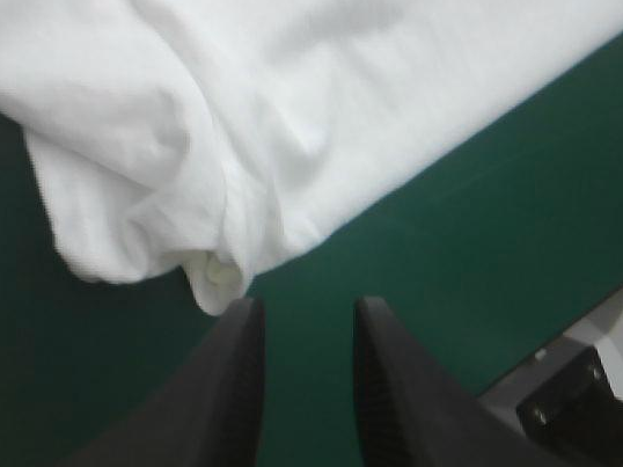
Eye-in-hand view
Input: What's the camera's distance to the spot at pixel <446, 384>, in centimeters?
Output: It's about 8.6 centimeters away.
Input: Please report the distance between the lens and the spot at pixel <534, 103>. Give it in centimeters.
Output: It's roughly 26.5 centimeters from the lens.
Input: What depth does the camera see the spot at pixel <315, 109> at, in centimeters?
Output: I'd estimate 22.1 centimeters.
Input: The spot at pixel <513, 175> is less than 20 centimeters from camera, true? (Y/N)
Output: N
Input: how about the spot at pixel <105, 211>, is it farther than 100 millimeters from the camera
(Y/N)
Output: Y
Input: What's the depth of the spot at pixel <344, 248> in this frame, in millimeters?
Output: The spot at pixel <344, 248> sits about 244 millimeters away.
